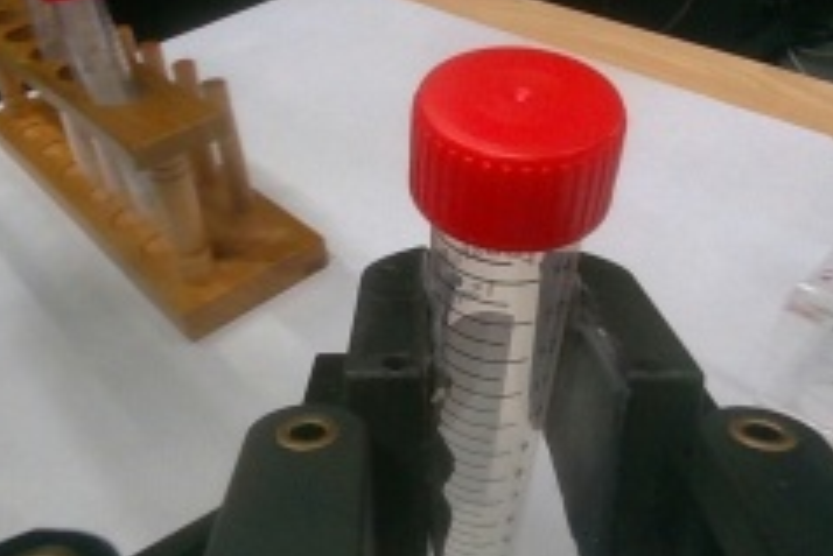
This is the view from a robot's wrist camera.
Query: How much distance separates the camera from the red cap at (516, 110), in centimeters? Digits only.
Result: 6.0
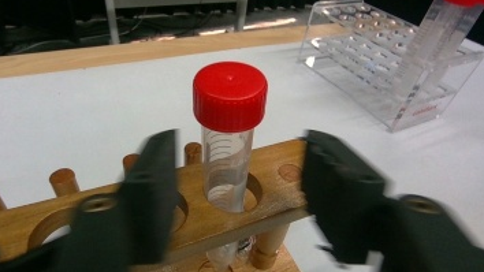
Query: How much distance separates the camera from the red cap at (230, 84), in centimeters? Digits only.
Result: 6.6
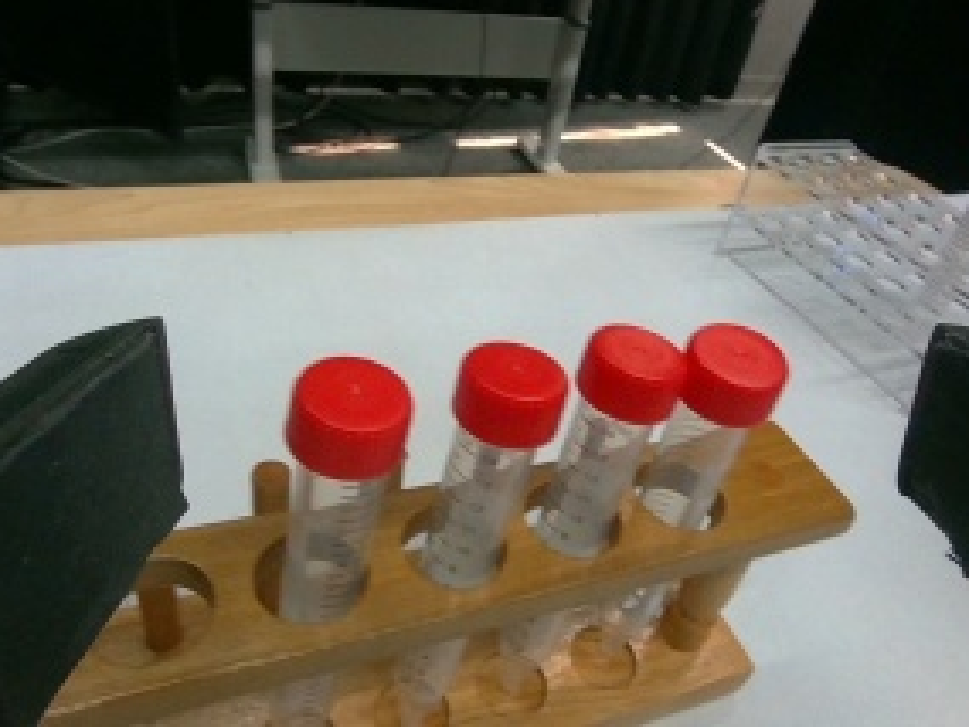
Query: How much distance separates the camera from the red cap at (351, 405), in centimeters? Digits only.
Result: 12.3
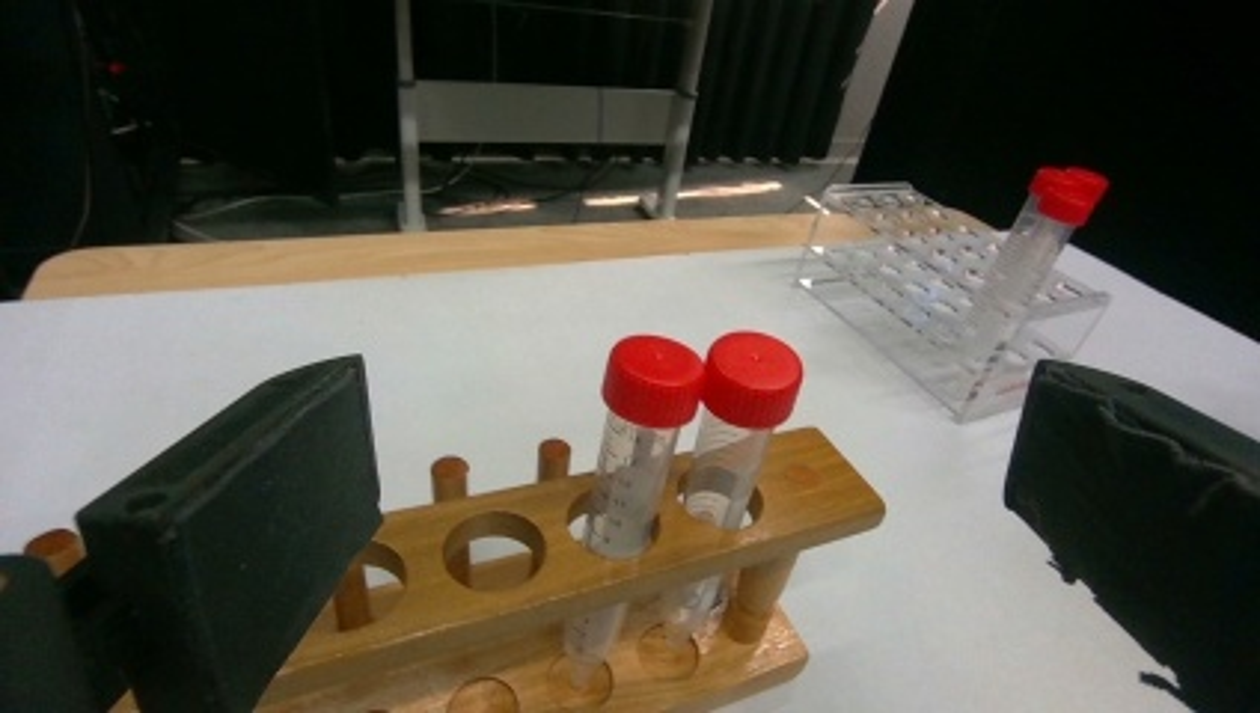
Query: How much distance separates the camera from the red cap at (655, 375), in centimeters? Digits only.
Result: 12.9
